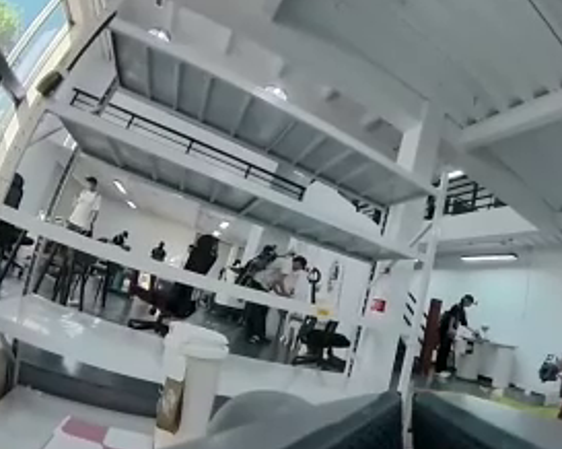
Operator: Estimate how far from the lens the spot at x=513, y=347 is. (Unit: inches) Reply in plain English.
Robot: The camera is separated from the spot at x=513, y=347 by 142.3 in.
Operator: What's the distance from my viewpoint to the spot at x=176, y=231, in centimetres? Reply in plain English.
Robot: The spot at x=176, y=231 appears at a camera distance of 728.3 cm.
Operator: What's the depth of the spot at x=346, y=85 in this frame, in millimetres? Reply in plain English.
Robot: The spot at x=346, y=85 is at a depth of 2176 mm.
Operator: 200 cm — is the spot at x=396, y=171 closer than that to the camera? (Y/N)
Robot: Y
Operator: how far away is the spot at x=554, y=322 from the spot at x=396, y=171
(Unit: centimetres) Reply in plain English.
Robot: A straight line from the spot at x=396, y=171 to the spot at x=554, y=322 would be 398.1 cm long.
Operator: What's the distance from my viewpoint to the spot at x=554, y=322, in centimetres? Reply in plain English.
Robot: The estimated depth of the spot at x=554, y=322 from the camera is 316.6 cm.
